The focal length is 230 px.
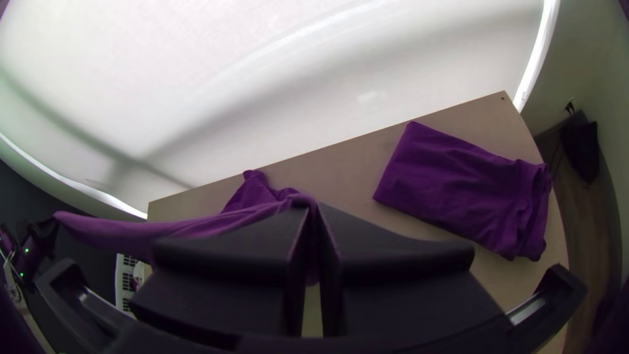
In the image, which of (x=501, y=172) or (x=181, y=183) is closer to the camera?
(x=501, y=172)

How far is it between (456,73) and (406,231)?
0.392 m

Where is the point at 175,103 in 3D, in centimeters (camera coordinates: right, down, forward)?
(-31.4, -10.5, 42.9)

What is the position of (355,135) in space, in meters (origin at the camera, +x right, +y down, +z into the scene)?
(0.113, -0.042, 0.625)

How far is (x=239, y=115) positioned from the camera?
0.501 meters

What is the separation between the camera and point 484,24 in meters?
0.323

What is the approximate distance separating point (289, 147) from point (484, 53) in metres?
0.594

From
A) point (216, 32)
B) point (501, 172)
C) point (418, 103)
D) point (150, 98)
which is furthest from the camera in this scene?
point (418, 103)

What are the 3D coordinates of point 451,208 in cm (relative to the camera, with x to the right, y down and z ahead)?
(20.5, 8.7, 28.5)

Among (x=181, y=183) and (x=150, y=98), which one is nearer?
(x=150, y=98)

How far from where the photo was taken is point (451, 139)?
1.104ft

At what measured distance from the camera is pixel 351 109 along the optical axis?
0.532 meters

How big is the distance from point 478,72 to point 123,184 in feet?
4.334

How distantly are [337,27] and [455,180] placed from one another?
0.318m

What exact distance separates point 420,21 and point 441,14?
0.049 m

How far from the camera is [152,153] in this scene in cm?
57.1

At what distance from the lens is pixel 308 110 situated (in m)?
0.518

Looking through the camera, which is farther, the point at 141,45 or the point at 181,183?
the point at 181,183

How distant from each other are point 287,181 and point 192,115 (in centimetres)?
27.6

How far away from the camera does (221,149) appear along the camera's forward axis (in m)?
0.605

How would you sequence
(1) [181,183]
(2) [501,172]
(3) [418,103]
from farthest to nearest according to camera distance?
(1) [181,183] > (3) [418,103] > (2) [501,172]

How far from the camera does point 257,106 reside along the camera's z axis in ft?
1.594

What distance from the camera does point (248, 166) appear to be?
70.2cm
